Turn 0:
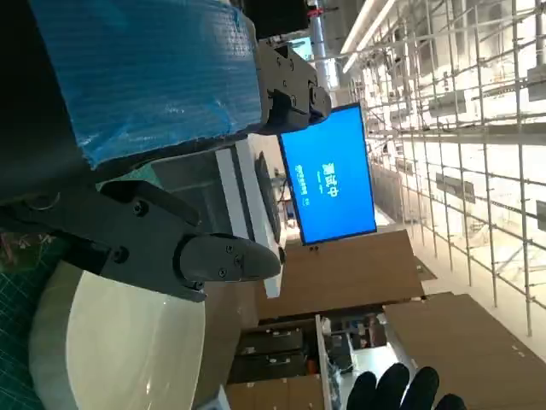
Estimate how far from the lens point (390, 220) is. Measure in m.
roughly 4.97 metres

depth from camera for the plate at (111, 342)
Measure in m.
roughly 0.33 metres

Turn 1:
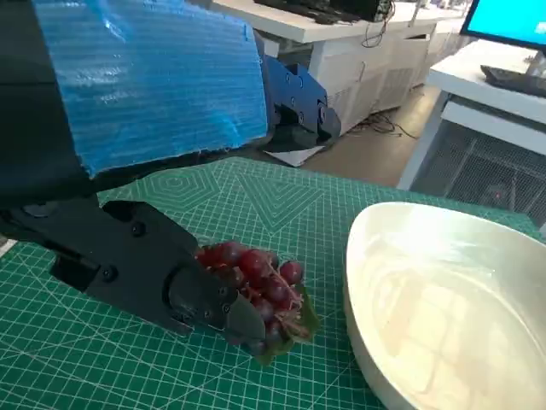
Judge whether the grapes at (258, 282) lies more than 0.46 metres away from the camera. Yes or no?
no

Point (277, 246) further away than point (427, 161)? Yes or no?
no

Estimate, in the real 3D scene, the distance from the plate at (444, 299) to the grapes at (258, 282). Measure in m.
roughly 0.20 metres

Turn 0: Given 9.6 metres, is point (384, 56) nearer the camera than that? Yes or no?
yes

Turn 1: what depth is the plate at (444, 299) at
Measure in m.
roughly 0.32 metres

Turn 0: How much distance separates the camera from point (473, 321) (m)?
roughly 2.81 metres

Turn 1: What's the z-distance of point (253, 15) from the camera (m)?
roughly 1.44 metres

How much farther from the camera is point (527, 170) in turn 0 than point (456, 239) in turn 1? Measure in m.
2.62 metres

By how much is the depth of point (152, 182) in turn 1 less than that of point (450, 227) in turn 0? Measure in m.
3.87 metres

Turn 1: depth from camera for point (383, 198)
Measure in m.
roughly 0.45 metres

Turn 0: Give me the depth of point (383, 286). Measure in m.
roughly 3.94 metres

